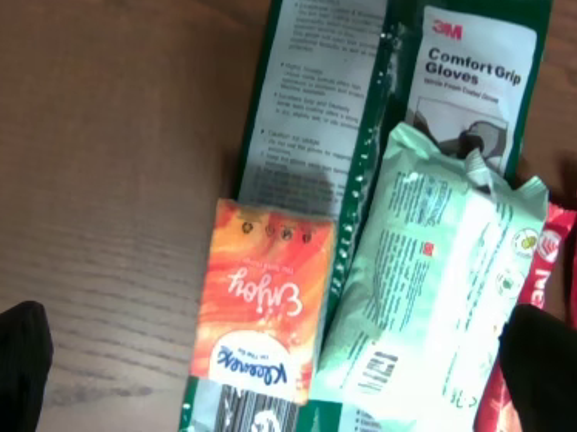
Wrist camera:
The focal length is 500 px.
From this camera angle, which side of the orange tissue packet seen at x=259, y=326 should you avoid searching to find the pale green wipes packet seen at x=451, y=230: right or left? left
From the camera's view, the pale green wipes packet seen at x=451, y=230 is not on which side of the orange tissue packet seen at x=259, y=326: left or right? left
